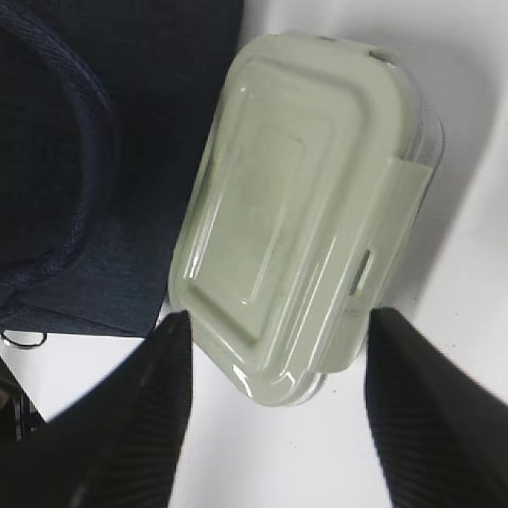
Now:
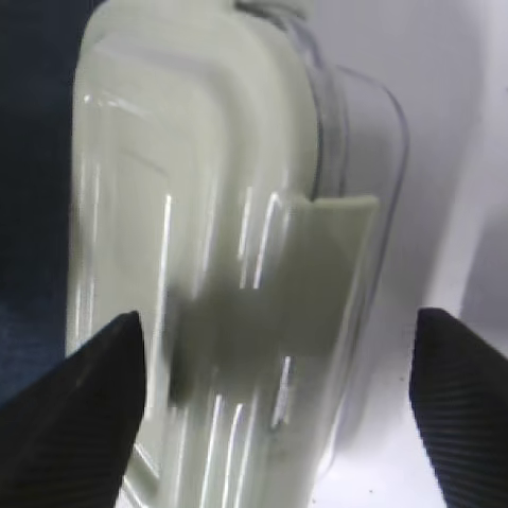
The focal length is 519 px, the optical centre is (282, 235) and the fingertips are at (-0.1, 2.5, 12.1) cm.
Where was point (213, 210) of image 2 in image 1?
[340, 165]
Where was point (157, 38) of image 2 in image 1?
[307, 62]
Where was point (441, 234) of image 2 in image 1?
[461, 197]
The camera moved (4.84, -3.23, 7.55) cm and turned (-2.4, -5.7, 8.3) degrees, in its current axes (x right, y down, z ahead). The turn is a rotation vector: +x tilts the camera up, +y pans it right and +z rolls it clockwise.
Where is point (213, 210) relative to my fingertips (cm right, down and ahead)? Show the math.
Match in image 1: (340, 165)
Lens distortion: small
Corrected for the turn = (340, 165) rotated by (2.4, 5.7, -8.3) degrees = (381, 130)
Disparity in x = 381 − 213 = 168 px
Pixels from centre = 381 − 282 = 99 px
Depth = (focal length × move right − pixels from centre × move ahead) / disparity = (519 × 4.84 − 99 × 7.55) / 168 = (2511.96 − 747.45) / 168 = 1764.51 / 168 = 10.5 cm
Right of the camera = (x − centre x) × depth / focal length = (213 − 282) × 10.5 / 519 = -1.4 cm
Down from the camera = (y − centre y) × depth / focal length = (210 − 235) × 10.5 / 519 = -0.5 cm
From the fingertips = (right, down, depth) − fingertips = (-1.4, -0.5, 10.5) − (-0.1, 2.5, 12.1) = (-1.3, -3.0, -1.6) cm
Is that point where the fingertips would close? no
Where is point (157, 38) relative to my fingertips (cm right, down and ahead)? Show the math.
Match in image 1: (307, 62)
Lens distortion: small
Corrected for the turn = (307, 62) rotated by (2.4, 5.7, -8.3) degrees = (332, 31)
Disparity in x = 332 − 157 = 175 px
Pixels from centre = 332 − 282 = 50 px
Depth = (focal length × move right − pixels from centre × move ahead) / disparity = (519 × 4.84 − 50 × 7.55) / 175 = (2511.96 − 377.5) / 175 = 2134.46 / 175 = 12.2 cm
Right of the camera = (x − centre x) × depth / focal length = (157 − 282) × 12.2 / 519 = -2.9 cm
Down from the camera = (y − centre y) × depth / focal length = (38 − 235) × 12.2 / 519 = -4.6 cm
From the fingertips = (right, down, depth) − fingertips = (-2.9, -4.6, 12.2) − (-0.1, 2.5, 12.1) = (-2.8, -7.1, 0.1) cm
Is that point where the fingertips would close? no
